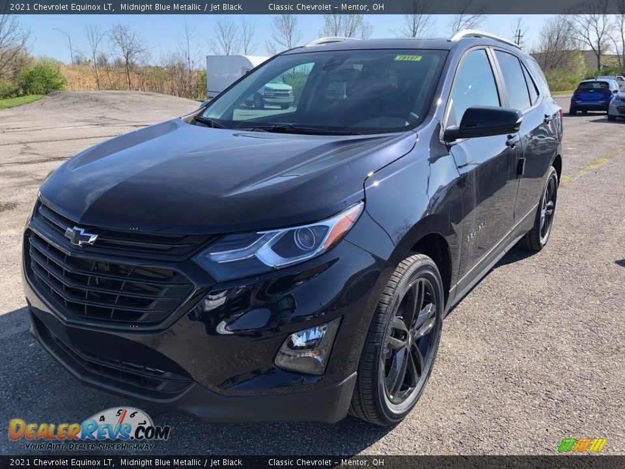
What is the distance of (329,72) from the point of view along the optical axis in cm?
358

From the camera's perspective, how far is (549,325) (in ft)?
11.9

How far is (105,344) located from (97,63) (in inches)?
1288

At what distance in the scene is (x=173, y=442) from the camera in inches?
94.9

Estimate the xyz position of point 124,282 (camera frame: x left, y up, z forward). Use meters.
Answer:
(0.72, -0.18, 1.96)

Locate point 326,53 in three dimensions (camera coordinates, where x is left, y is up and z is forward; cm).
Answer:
(-10, 134, 380)

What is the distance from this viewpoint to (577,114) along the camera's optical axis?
79.8 ft

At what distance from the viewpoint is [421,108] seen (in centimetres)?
292

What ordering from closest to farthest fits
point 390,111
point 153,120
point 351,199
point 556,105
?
point 351,199
point 390,111
point 556,105
point 153,120

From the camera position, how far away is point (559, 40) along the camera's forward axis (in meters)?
68.0

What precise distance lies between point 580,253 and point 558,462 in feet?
11.0

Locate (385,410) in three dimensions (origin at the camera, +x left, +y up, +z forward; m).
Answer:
(-0.33, -0.80, 2.35)

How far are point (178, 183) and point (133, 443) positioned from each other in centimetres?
124

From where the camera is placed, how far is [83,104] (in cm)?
2245

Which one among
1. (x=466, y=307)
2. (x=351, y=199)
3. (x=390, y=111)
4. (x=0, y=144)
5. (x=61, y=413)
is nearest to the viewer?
(x=351, y=199)

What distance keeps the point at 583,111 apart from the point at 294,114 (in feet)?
80.0

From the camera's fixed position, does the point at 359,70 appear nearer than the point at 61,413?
No

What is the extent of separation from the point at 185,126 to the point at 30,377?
68.1 inches

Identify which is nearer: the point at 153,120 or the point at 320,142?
the point at 320,142

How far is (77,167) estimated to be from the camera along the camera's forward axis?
2.68m

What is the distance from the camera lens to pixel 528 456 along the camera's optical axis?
2.35m

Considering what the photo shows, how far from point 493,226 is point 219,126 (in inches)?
75.2

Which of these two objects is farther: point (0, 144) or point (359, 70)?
point (0, 144)
